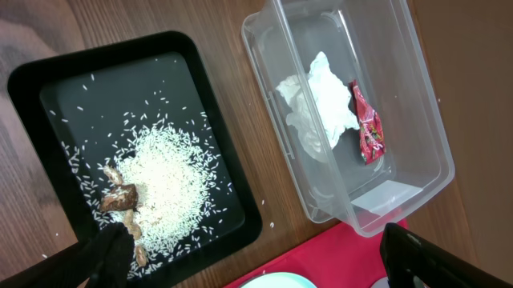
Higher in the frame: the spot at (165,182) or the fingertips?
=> the spot at (165,182)
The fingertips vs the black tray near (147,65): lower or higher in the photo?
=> lower
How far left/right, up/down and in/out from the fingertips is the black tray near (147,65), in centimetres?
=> left 13.6 cm, up 2.0 cm and forward 26.0 cm
